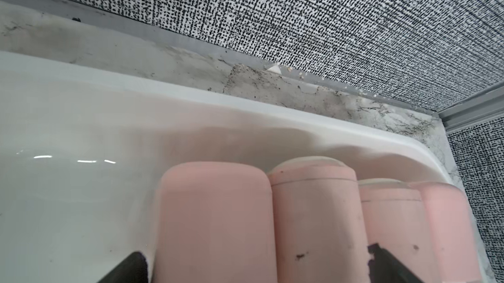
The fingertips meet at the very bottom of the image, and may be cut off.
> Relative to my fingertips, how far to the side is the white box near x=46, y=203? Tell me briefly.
It's 123 mm left.
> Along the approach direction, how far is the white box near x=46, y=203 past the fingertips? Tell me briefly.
37 mm or so.
